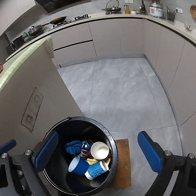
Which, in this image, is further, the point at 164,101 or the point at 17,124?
the point at 164,101

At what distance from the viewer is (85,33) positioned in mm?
1296

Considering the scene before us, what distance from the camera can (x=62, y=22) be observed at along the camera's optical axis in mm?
1288

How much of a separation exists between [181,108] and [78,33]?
1670mm

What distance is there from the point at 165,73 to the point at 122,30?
0.895m

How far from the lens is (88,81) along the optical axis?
1.426 metres

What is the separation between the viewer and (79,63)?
5.865 feet

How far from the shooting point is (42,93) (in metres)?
0.446

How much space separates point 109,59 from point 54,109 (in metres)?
1.463

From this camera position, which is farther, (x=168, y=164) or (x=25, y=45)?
(x=25, y=45)

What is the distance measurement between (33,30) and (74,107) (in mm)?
1854

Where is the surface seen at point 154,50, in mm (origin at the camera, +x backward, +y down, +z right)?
(-1071, -669, 774)

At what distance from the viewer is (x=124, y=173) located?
1.137 feet

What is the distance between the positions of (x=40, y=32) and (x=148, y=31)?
1957 mm

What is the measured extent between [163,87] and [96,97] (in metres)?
0.889

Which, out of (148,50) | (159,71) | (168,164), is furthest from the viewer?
(148,50)

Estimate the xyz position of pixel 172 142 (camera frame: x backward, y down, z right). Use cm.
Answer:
(-69.2, 43.0, 75.3)

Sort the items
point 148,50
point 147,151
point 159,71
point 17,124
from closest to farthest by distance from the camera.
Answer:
1. point 147,151
2. point 17,124
3. point 159,71
4. point 148,50

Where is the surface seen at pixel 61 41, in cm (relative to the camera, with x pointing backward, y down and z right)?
(-137.5, -96.3, -59.8)

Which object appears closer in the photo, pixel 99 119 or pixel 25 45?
pixel 99 119

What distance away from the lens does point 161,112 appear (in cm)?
91.6

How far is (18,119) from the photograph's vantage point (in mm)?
275

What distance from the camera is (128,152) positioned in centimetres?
40.7
